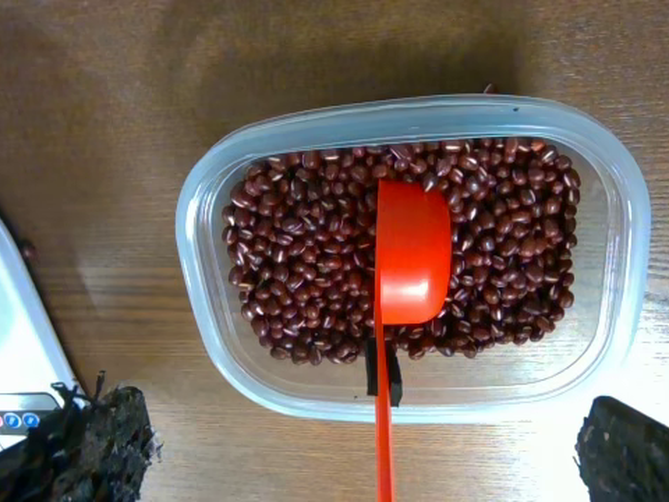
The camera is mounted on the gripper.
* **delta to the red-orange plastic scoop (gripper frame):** Right: 0.6 in / up: 0.1 in / forward: 3.1 in.
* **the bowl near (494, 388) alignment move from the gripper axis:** Right: 1.9 in / down: 2.1 in.
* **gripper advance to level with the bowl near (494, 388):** 2.8 in.
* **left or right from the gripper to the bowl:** Right.
